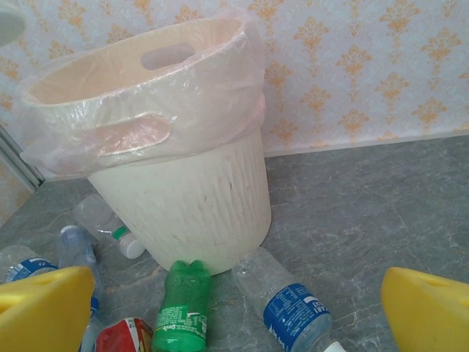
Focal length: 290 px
- With the gripper at the image centre, which of its sides is less likely to bump the white cap at (133, 248), right or left?
- right
- With scissors working up from the picture's bottom, which of the green bottle at (181, 324) or the white cap at (133, 248) do they reach first?
- the green bottle
- On a round trip from its current spot to the green bottle at (181, 324) and back, does the gripper's outbound leg head left in the camera view?
- yes
- Suppose both were swapped for identical balls at the same spots. Which ball would appear tinier, the white cap at (133, 248) or the green bottle at (181, 324)?
- the white cap
- Relative to the white cap at (133, 248), is a leftward gripper move in the camera view a move away from or toward it?
- toward
